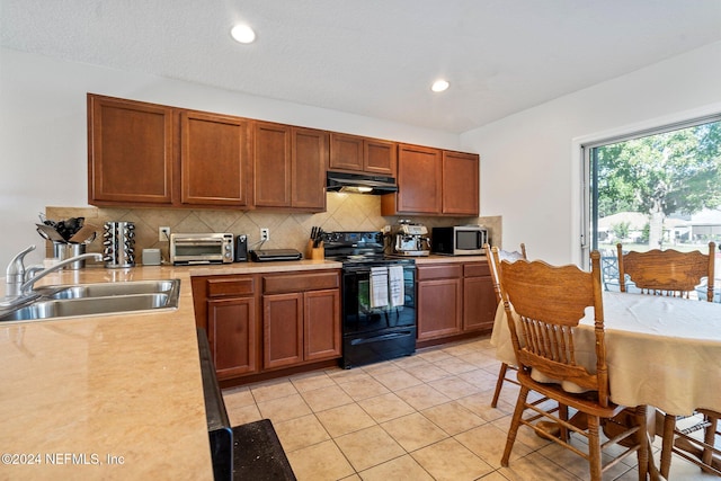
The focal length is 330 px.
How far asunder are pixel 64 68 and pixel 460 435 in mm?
3741

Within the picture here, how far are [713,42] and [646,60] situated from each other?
0.35 metres

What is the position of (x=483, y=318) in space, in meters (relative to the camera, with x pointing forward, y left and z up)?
(3.58, -1.33, -0.84)

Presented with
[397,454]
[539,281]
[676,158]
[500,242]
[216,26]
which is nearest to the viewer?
[539,281]

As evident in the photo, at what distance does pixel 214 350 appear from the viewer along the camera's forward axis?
2420mm

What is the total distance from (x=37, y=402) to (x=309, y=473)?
1.40 metres

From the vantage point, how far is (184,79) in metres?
2.80

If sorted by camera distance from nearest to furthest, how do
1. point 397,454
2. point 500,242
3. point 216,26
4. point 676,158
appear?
point 397,454
point 216,26
point 676,158
point 500,242

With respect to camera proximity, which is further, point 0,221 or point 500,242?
point 500,242

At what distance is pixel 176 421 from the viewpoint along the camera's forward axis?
491mm

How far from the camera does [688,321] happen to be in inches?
57.6

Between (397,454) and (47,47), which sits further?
(47,47)

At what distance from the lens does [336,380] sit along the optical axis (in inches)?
104

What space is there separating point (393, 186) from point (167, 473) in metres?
3.21

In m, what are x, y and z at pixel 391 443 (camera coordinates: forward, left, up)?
(1.84, -0.17, -1.12)

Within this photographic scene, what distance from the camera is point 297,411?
217cm

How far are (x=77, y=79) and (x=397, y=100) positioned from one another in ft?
8.59

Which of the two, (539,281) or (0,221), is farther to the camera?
(0,221)

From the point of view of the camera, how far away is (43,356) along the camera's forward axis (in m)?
0.75

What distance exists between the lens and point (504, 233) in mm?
3770

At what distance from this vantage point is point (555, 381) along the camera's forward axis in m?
1.53

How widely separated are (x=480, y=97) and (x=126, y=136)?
302 centimetres

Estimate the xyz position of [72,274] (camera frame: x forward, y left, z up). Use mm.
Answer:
(2166, 1878, -221)
